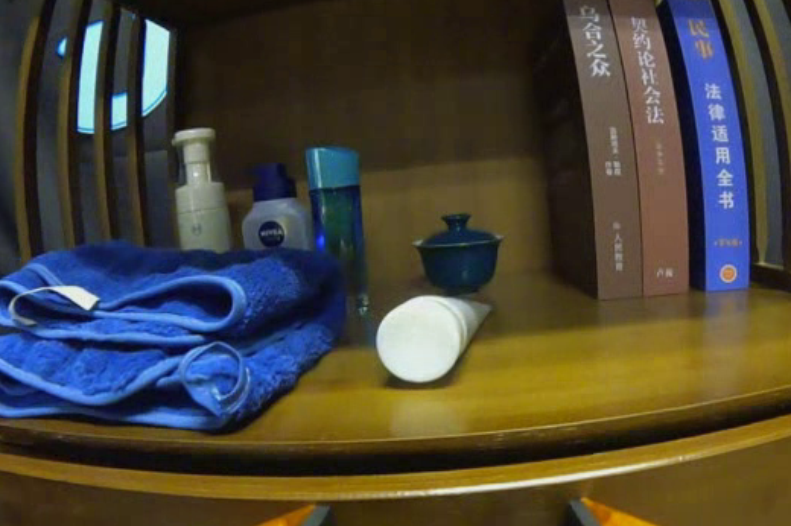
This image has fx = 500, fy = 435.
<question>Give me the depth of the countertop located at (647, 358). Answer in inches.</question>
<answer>8.6 inches</answer>
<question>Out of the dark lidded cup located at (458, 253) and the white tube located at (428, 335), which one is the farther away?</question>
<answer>the dark lidded cup</answer>
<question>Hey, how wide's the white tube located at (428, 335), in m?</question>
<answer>0.036 metres</answer>
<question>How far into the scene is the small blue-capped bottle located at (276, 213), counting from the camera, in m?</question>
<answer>0.375 metres</answer>
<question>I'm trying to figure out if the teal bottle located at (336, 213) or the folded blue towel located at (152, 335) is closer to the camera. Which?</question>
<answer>the folded blue towel</answer>
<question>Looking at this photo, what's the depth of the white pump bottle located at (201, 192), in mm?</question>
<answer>352 millimetres</answer>
